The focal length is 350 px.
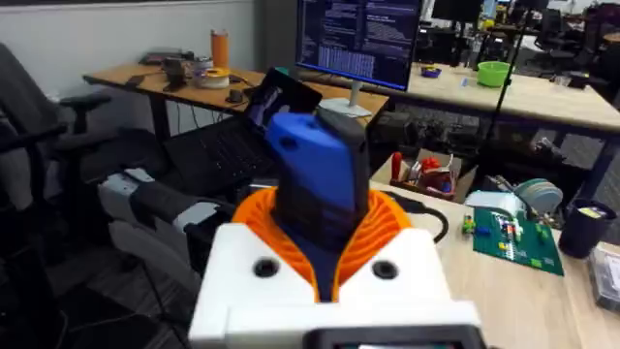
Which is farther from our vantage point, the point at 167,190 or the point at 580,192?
the point at 580,192

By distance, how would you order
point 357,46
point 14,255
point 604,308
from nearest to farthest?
point 604,308 < point 14,255 < point 357,46

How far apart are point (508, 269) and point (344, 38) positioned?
1203 mm

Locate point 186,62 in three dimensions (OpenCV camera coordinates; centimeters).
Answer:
(-79.4, -66.6, 220.2)

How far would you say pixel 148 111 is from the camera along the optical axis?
2649 millimetres

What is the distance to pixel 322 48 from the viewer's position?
5.460 ft

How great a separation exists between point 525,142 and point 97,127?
2.891 meters

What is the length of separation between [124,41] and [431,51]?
2.375 meters

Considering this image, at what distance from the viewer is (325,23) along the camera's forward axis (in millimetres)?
1607

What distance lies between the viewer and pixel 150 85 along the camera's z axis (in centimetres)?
189.9

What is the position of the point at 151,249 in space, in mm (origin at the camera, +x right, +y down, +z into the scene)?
(-222, 109, 483)

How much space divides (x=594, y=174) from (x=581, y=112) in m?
0.351

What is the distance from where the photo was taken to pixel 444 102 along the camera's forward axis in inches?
81.46

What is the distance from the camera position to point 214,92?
1.866m

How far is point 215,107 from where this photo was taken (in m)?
1.710

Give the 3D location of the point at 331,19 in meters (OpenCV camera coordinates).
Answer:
(0.078, -0.667, 1.578)

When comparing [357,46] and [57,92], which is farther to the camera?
[57,92]

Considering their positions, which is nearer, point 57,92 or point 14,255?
point 14,255

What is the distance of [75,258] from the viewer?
1823 millimetres

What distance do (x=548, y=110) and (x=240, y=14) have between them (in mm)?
2615

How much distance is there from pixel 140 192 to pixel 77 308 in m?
1.457

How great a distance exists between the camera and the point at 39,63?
187.9 cm

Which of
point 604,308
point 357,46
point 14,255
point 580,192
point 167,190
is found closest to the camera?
point 167,190
